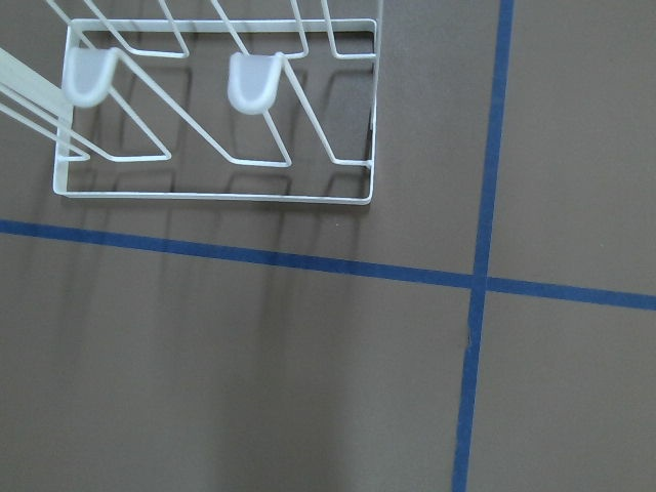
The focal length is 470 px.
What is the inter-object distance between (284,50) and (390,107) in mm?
90

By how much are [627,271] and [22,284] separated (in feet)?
1.414

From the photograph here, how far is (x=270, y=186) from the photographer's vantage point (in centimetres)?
34.3

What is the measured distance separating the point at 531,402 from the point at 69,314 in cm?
33.0

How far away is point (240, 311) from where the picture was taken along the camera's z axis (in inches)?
13.25

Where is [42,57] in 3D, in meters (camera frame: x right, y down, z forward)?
(-0.222, -0.144, 0.365)

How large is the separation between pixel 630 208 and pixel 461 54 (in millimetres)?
160

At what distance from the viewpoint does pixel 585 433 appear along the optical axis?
0.314 m

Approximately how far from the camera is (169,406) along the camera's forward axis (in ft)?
1.093

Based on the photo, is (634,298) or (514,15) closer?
(634,298)

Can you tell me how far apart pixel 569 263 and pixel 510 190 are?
0.064 m

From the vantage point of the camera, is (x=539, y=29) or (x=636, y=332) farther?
(x=539, y=29)

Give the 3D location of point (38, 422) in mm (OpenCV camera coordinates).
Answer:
(-208, 128, 338)

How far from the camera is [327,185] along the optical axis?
1.118ft

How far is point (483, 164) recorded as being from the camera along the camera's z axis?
0.336m

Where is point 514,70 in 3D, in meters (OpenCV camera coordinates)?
(0.133, -0.126, 0.341)

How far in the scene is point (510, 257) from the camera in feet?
1.077

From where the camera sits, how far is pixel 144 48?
358mm

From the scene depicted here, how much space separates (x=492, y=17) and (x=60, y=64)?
12.87 inches

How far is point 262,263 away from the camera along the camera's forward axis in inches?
13.34
